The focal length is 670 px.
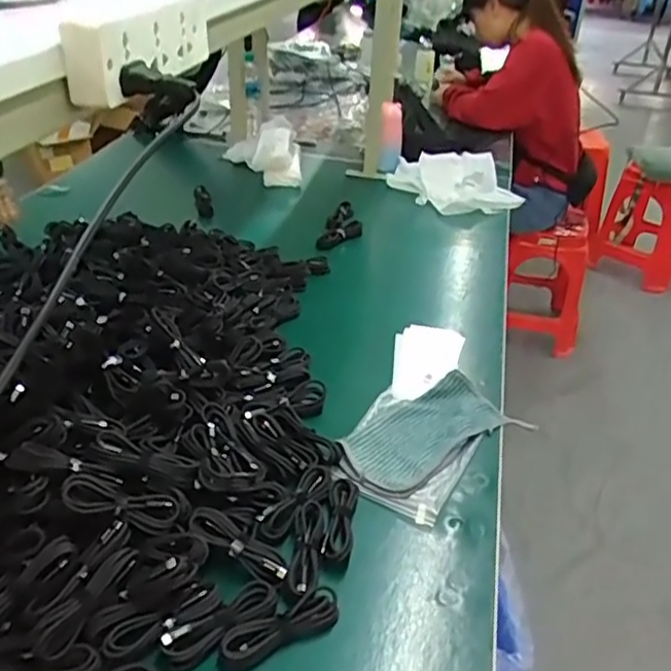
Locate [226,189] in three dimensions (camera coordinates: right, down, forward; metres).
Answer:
(-0.261, -0.350, 1.624)

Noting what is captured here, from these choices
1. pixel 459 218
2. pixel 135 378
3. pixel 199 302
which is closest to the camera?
pixel 135 378

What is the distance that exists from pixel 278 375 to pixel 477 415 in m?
0.271

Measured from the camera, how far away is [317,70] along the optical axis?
212.6 centimetres

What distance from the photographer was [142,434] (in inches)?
29.31

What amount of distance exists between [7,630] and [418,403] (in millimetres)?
526

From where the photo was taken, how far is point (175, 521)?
66.5 centimetres

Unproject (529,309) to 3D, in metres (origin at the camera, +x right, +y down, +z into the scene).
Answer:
(0.696, -0.094, 2.382)

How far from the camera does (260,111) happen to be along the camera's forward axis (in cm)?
161.9

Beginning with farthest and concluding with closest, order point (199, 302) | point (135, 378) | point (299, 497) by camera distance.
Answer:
1. point (199, 302)
2. point (135, 378)
3. point (299, 497)

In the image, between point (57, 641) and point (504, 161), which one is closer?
point (57, 641)

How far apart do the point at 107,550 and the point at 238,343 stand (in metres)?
0.358

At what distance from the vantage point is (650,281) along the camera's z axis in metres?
2.600

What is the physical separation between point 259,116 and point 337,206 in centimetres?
38.6

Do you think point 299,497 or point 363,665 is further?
point 299,497

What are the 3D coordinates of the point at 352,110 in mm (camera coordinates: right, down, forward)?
(50, -650, 1952)

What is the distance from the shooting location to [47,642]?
1.878ft

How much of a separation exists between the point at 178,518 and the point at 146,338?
11.16 inches

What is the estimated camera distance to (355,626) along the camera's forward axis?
2.024 feet

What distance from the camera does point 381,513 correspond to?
0.736 metres

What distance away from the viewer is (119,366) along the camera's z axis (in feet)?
2.620

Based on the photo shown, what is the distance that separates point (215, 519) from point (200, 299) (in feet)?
1.361

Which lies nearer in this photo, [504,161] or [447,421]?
[447,421]
